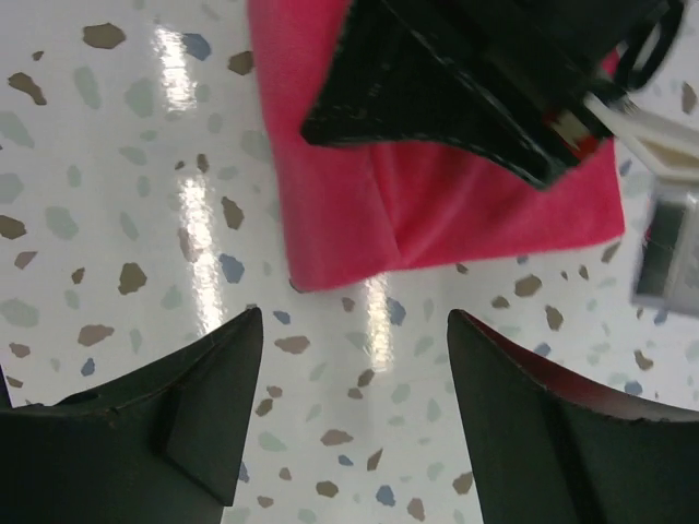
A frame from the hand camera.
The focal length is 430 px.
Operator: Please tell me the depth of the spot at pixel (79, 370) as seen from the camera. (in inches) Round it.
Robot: 10 in.
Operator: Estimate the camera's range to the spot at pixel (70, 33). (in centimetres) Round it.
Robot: 22 cm.
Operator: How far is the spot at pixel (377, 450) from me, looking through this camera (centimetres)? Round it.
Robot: 29 cm.
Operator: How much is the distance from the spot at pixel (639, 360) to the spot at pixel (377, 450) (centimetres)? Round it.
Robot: 20 cm.
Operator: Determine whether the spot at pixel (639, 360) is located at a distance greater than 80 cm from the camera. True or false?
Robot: False.
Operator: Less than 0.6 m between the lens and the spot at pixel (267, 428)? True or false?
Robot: True.
